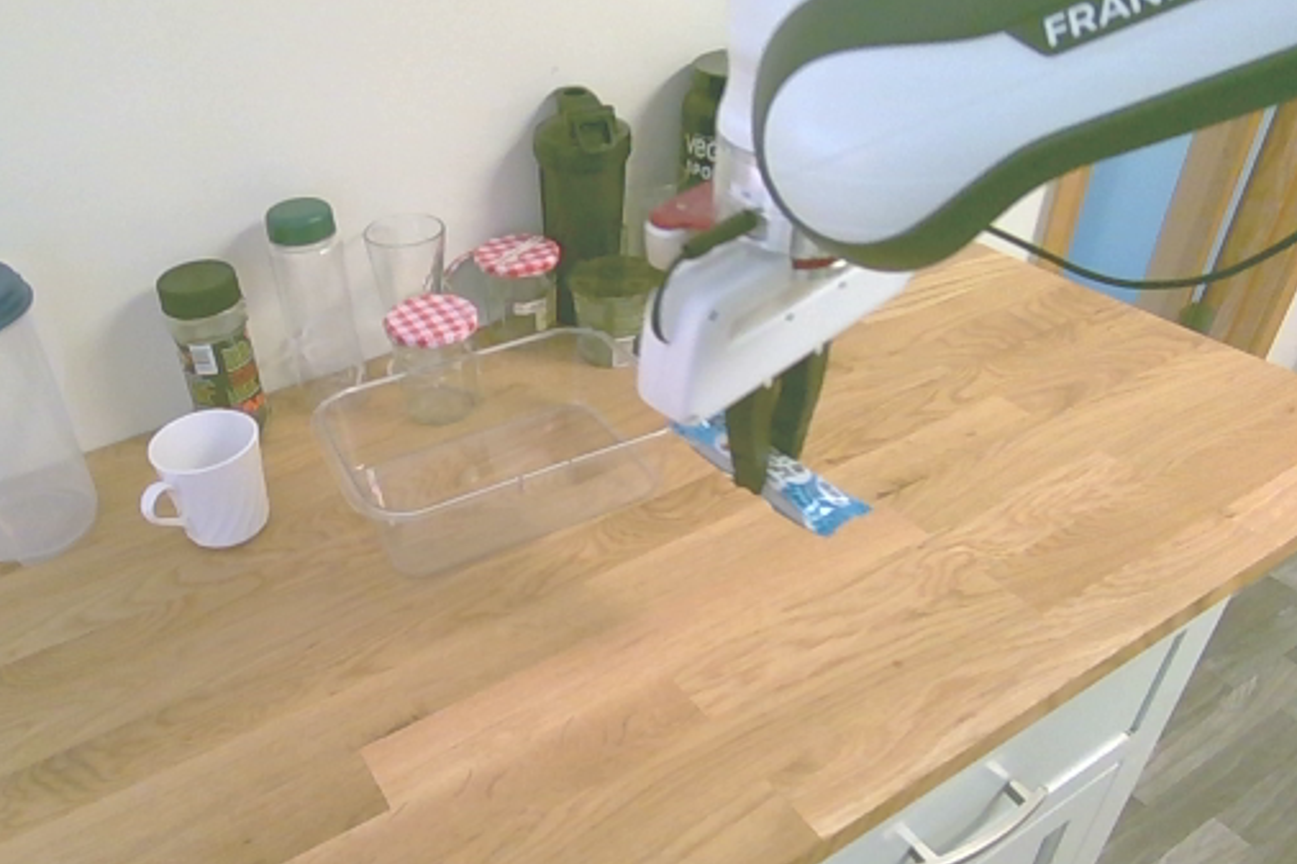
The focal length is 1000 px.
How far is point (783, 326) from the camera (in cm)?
51.6
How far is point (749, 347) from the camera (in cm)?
50.5
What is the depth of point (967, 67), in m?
0.299
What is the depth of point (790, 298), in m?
0.513
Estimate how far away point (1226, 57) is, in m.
0.261
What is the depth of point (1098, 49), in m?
0.277
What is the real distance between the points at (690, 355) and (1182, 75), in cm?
23.4
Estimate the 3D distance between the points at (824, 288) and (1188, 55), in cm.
25.9
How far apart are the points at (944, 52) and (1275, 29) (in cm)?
8.0
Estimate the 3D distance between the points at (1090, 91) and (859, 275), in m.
0.259
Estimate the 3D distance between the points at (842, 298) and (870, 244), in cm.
20.3
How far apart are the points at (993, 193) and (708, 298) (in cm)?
16.2
